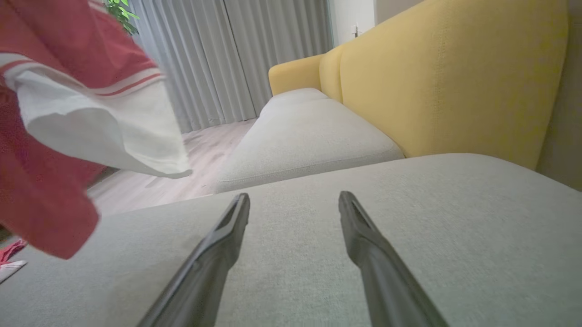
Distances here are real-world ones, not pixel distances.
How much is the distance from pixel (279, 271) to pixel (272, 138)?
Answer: 60.8 cm
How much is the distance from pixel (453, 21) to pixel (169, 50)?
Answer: 392.8 cm
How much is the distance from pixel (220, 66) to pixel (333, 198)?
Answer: 368.6 cm
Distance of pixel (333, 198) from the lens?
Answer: 34.3 cm
